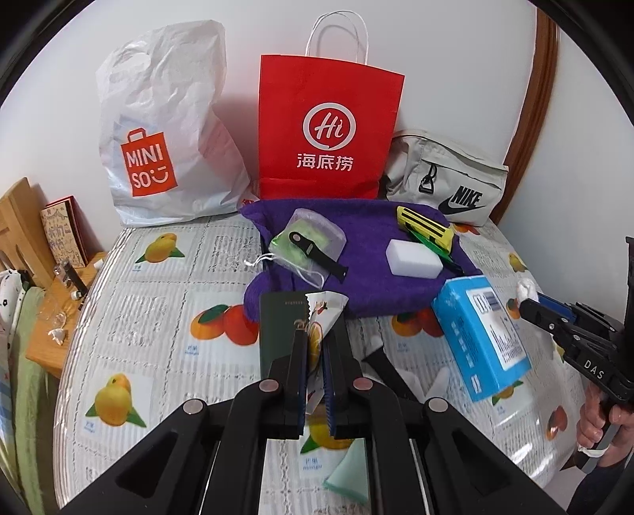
**Question:** Is the glossy printed sachet near (323, 317) less than 7 centimeters from the camera?
**Answer:** No.

**Question:** How far does pixel (135, 382) lie from the point of view of this shot (cm)? Number only.
**Answer:** 18.3

**Question:** does pixel (462, 112) sit closer to the lens than pixel (405, 412) does
**Answer:** No.

**Question:** Pixel (342, 470) is it farther from camera than pixel (166, 244)?
**Answer:** No.

**Question:** Going by depth from the camera, is pixel (197, 162) the nearer one relative to pixel (251, 140)?
**Answer:** Yes.

**Question:** how far is pixel (197, 162) from the glossy printed sachet near (323, 317) in real life
[cm] Number only.
**Answer:** 28.6

